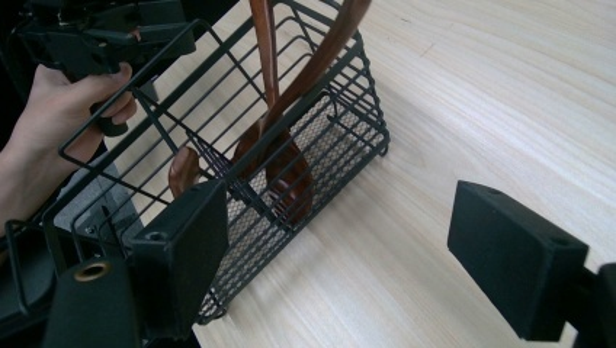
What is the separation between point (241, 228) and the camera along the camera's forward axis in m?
0.27

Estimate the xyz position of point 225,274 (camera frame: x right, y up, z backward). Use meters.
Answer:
(-0.062, -0.077, -0.241)

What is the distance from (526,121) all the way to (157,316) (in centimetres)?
27.4

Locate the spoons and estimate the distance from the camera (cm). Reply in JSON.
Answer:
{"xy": [289, 177], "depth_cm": 22.2}

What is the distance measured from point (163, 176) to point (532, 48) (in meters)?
0.38

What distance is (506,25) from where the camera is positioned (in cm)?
27.7

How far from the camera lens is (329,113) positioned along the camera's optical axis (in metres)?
0.31

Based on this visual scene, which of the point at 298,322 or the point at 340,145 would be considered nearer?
the point at 298,322

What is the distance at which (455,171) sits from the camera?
24.4 centimetres

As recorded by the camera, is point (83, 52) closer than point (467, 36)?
Yes

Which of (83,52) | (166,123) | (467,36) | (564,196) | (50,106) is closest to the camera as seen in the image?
(564,196)

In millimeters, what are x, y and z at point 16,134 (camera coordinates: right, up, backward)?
(-247, 34, -267)

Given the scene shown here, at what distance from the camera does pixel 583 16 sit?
0.839 feet

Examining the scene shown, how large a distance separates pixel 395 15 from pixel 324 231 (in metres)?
0.23

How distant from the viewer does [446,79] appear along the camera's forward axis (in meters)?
0.28

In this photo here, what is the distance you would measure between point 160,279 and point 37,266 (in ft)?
1.17

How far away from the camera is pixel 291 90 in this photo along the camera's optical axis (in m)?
0.16

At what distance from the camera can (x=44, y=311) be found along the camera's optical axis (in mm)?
312

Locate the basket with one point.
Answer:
[218, 167]
